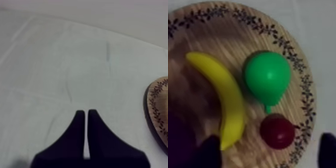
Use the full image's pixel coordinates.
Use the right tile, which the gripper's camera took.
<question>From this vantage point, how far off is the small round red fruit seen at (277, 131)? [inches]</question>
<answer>About 13.5 in.</answer>
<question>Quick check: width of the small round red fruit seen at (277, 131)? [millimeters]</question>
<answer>About 53 mm.</answer>
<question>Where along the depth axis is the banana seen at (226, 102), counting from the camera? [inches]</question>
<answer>About 12.6 in.</answer>
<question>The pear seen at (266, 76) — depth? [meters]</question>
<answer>About 0.324 m.</answer>
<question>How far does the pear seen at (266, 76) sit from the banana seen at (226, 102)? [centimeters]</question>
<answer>About 6.4 cm.</answer>
